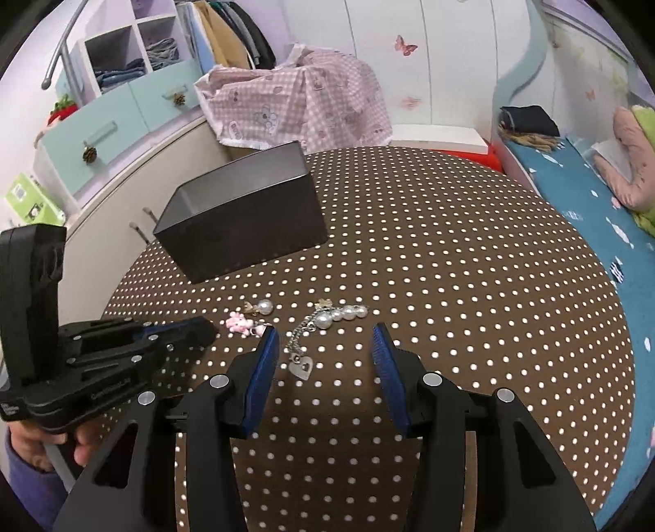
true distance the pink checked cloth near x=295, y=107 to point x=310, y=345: 0.762 meters
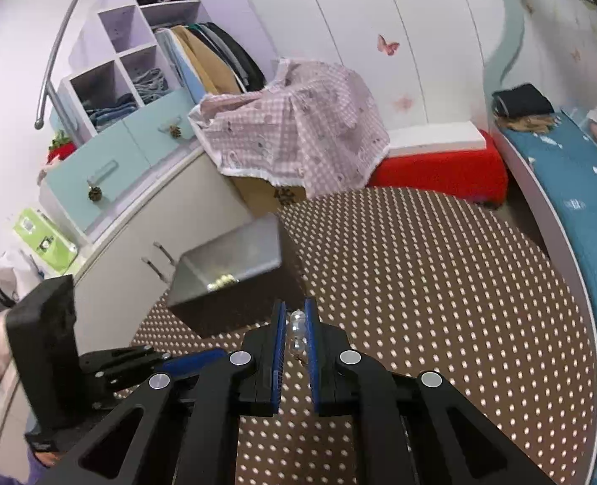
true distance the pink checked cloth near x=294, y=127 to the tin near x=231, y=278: 0.669 meters
